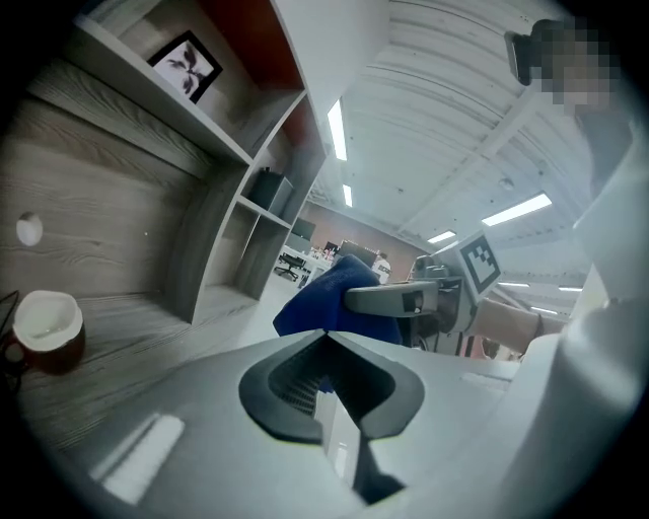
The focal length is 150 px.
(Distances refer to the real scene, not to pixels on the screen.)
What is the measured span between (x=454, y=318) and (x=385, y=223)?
5329 mm

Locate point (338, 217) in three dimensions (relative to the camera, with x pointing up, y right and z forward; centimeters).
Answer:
(141.8, 48.5, 518.9)

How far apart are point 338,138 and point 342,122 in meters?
0.326

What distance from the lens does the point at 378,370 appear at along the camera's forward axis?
2.41 inches

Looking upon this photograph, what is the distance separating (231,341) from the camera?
10.69 inches

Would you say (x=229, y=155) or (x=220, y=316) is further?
(x=220, y=316)

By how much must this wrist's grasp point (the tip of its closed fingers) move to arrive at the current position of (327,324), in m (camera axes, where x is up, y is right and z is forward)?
(-0.016, -0.005, 0.040)

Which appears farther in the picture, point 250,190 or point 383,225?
point 383,225

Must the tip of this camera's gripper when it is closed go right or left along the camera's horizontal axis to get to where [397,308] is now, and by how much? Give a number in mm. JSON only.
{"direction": "right", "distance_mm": 65}

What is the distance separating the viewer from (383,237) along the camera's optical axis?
4968 mm

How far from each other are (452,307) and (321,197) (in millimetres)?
5465

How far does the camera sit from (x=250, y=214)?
0.469m

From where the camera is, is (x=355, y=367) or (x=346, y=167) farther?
(x=346, y=167)

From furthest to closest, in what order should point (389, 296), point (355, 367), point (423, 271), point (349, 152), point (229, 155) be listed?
point (349, 152), point (229, 155), point (423, 271), point (389, 296), point (355, 367)

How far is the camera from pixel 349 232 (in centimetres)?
510.5

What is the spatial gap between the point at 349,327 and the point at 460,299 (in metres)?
0.119

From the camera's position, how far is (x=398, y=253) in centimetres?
488.4

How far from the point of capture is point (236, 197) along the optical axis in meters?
0.237

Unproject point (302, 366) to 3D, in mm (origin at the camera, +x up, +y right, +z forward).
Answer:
(-67, -13, 82)

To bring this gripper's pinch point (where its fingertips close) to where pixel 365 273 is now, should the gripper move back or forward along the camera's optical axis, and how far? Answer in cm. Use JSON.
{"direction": "forward", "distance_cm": 7.4}

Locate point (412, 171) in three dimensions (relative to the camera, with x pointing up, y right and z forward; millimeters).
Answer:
(1575, 1600, 2343)

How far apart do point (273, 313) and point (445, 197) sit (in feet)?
11.453

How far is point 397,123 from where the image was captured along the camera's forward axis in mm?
1566

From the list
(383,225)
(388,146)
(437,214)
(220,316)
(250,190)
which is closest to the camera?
(220,316)

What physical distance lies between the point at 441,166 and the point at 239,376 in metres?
3.018

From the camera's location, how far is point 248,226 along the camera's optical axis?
0.484 meters

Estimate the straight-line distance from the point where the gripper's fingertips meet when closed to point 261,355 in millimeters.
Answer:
57
